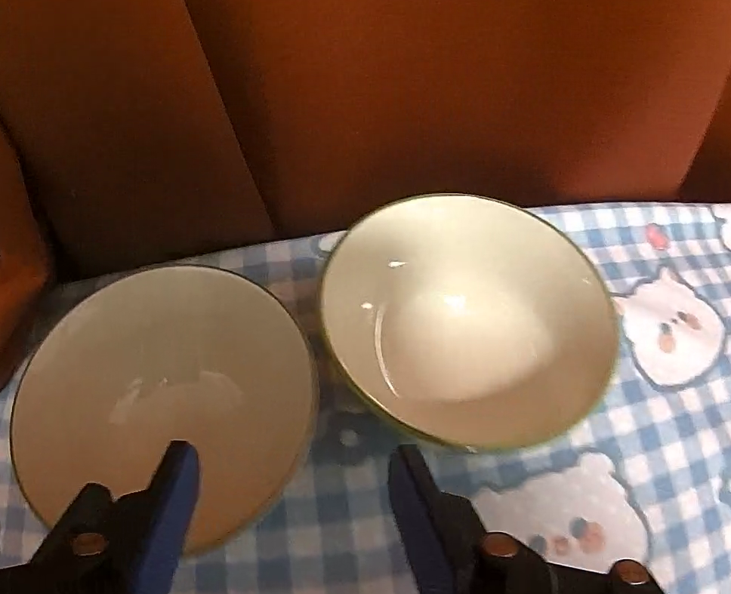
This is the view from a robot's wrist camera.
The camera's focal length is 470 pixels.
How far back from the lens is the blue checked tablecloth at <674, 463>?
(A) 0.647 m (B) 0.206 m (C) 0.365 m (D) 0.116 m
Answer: (B) 0.206 m
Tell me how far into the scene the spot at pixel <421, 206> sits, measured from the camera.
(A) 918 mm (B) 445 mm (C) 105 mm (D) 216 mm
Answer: (D) 216 mm
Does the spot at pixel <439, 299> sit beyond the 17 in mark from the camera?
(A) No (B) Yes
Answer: (A) No
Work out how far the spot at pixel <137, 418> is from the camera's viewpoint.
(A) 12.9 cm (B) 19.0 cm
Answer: (B) 19.0 cm
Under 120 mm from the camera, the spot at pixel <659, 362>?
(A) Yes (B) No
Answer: (B) No
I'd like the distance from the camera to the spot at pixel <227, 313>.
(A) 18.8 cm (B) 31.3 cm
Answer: (A) 18.8 cm
